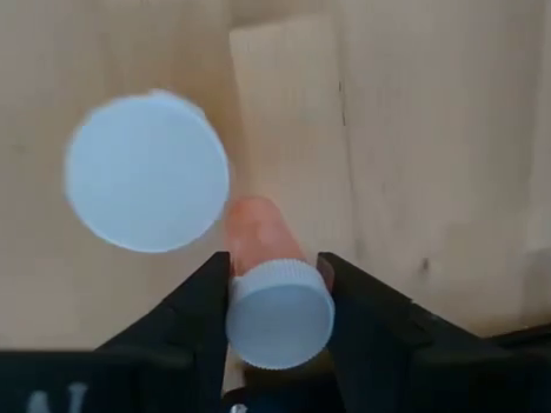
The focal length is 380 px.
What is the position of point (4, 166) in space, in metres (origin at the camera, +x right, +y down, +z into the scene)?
(-0.118, -0.017, 0.154)

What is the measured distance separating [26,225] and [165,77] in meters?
0.09

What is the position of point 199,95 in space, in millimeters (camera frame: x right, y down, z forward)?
(-33, -47, 160)

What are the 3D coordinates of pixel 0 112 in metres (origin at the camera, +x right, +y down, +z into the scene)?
(-0.114, -0.039, 0.147)

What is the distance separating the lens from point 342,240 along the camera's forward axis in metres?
0.20

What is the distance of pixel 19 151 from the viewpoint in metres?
0.15

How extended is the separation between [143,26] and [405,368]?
0.15 meters

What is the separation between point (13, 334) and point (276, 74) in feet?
0.59

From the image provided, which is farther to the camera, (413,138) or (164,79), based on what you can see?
(413,138)

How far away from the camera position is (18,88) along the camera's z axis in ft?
0.48

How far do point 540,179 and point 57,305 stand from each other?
0.825 feet

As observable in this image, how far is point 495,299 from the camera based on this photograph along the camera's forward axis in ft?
0.73

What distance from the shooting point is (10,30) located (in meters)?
0.14

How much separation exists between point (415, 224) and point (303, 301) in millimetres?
133

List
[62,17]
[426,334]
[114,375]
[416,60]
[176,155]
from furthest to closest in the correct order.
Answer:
[416,60]
[62,17]
[176,155]
[426,334]
[114,375]

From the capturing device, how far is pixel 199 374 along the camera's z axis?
0.06 m

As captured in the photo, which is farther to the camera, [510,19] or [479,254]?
[479,254]

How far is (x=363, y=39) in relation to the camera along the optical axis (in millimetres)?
165

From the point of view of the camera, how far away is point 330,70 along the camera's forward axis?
0.17m

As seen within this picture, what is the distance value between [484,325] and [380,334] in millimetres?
192

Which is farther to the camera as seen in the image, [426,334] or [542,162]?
[542,162]

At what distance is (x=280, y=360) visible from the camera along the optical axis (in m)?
0.09

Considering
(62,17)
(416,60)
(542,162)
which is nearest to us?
(62,17)
